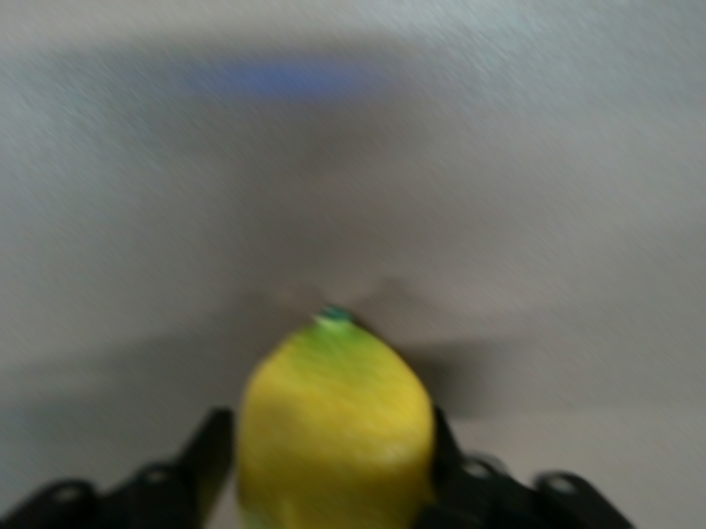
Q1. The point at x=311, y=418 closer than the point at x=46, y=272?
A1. yes

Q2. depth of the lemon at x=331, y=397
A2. 0.121 meters

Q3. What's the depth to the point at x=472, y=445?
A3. 0.168 meters

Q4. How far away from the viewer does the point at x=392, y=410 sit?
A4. 0.121 meters

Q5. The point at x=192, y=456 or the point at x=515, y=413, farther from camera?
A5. the point at x=515, y=413

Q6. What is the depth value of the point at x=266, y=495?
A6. 0.115 meters

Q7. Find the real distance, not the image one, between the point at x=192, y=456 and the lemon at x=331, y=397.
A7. 0.043 meters

